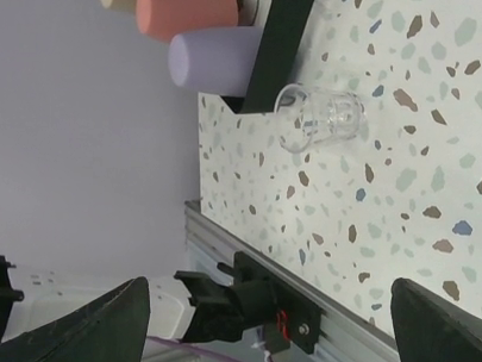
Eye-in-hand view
Q1. In gripper-forward terms, how far away is the lavender cup near column 211, row 57 from the tips in millimetres? Return JSON.
A1. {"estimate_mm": 354}

Q2. Side offset from my fingertips to the lavender cup near column 211, row 57 in millimetres? Return JSON. Count left as positive.
A2. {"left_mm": 62}

